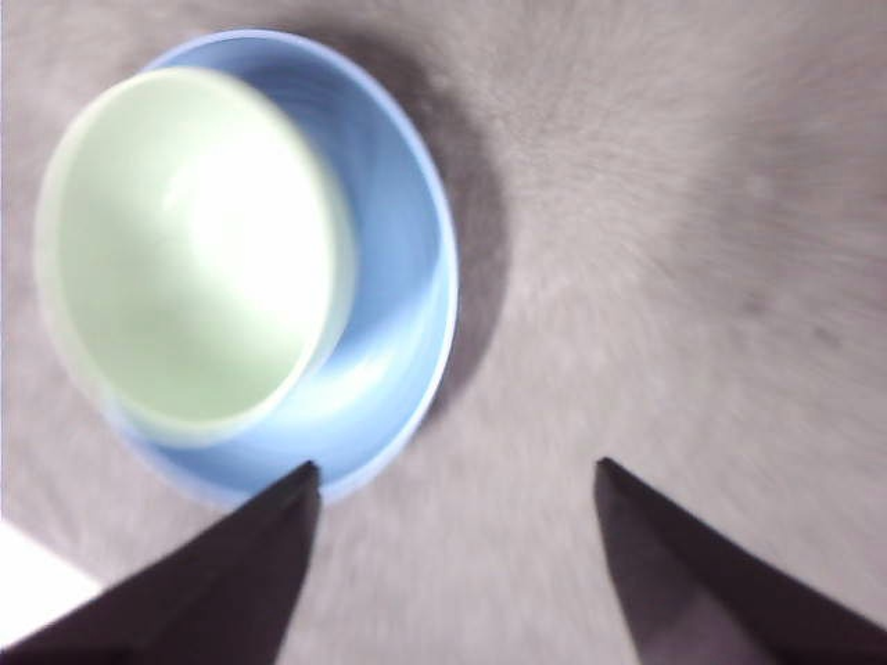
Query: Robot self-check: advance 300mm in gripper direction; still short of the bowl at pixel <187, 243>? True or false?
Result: false
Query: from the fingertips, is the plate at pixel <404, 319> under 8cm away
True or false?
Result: false
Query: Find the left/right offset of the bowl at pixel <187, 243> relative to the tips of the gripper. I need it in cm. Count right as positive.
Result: -12.0
